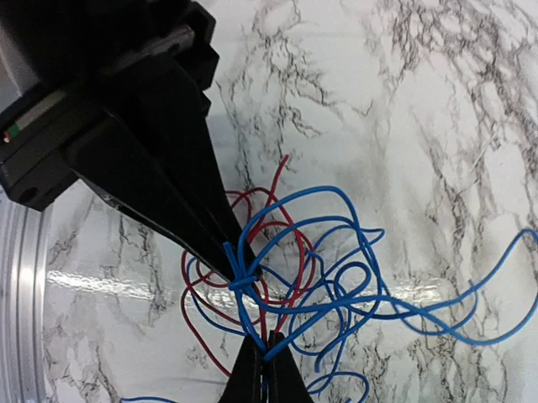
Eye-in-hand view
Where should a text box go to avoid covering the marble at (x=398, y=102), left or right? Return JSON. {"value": "left"}
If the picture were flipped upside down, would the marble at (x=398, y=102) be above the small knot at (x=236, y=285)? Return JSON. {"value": "no"}
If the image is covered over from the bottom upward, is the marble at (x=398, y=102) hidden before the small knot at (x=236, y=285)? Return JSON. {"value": "no"}
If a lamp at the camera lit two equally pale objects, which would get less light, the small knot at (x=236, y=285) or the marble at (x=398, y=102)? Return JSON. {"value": "the marble"}
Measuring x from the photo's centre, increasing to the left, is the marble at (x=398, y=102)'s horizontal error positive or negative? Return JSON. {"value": "negative"}
